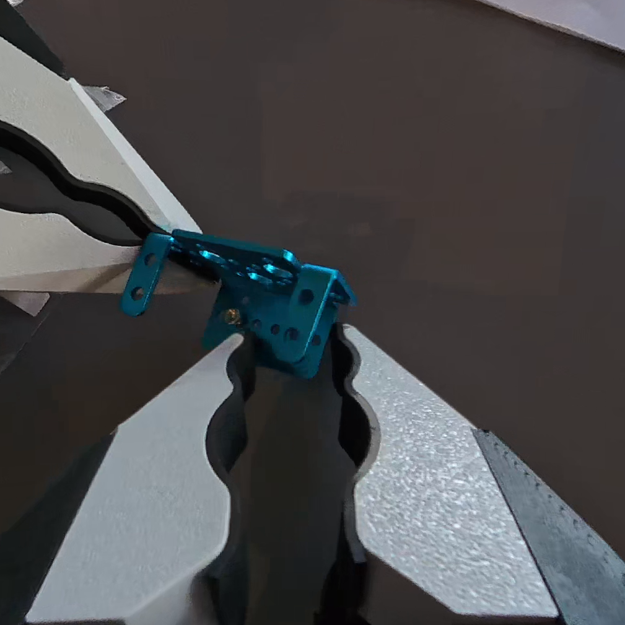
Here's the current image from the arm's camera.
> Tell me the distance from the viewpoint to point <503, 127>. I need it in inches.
It's 7 inches away.
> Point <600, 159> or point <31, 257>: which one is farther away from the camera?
Looks like point <600, 159>.
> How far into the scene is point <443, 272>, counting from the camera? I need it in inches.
Roughly 6 inches.
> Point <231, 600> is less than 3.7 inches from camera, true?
no
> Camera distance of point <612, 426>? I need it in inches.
Approximately 5 inches.
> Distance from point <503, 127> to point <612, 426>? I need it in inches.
roughly 4 inches
